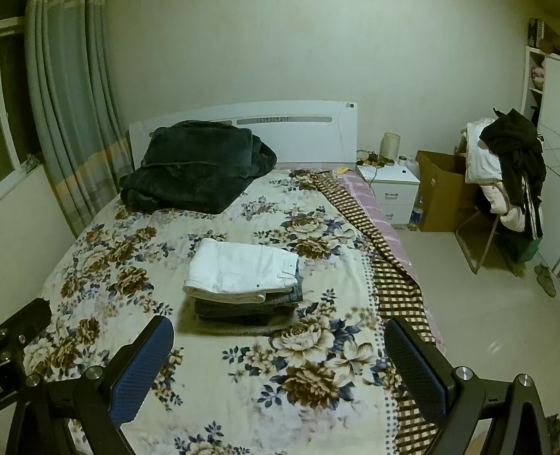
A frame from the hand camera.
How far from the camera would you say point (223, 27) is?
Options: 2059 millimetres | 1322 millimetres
1322 millimetres
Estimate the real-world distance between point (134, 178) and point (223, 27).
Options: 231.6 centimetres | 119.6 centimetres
119.6 centimetres
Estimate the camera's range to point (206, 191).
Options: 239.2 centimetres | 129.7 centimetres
129.7 centimetres
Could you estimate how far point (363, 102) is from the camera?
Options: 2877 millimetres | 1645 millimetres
1645 millimetres
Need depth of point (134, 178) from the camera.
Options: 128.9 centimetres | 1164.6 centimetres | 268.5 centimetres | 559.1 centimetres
128.9 centimetres
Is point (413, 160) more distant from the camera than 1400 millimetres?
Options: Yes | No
Yes
